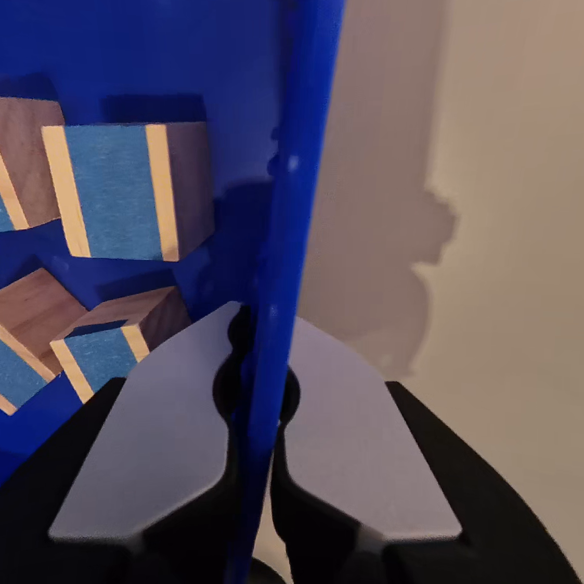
Query: Which one's nearer, the surface at (359,328) or the surface at (346,25)?
Result: the surface at (346,25)
Query: Depth to the surface at (202,280), please.
Result: around 17.0 cm
Query: Judge whether the surface at (375,305) lies more than 7 cm away from the camera.
Result: yep
Query: Depth reading at the surface at (56,248)?
Result: around 17.1 cm
